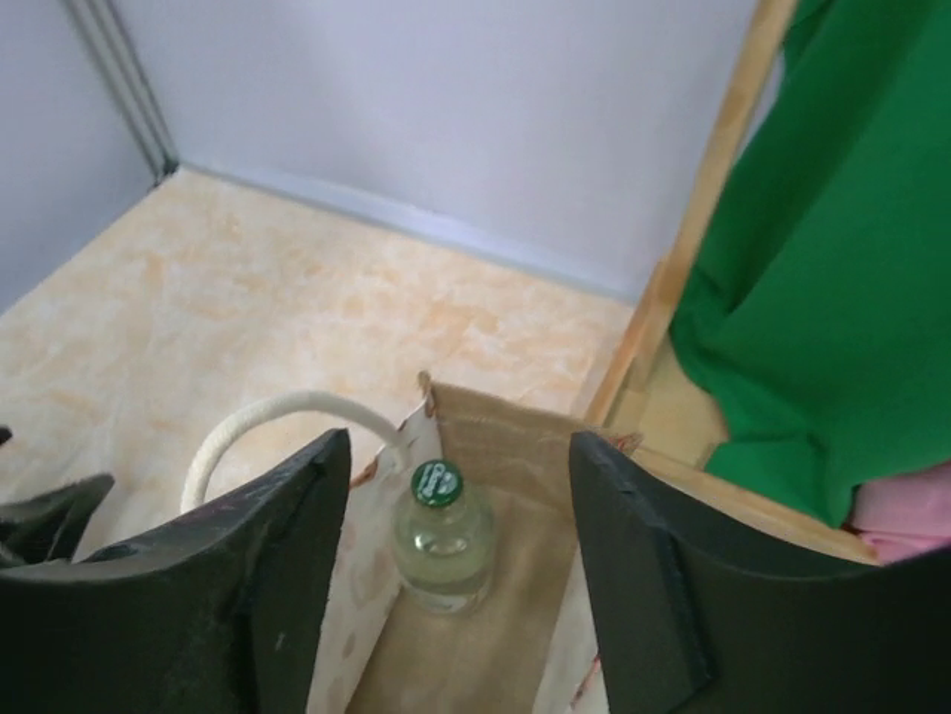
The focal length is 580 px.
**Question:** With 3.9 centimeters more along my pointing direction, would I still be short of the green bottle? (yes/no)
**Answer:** Yes

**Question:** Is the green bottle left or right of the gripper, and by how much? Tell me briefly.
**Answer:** Something like 1.4 centimeters to the left.

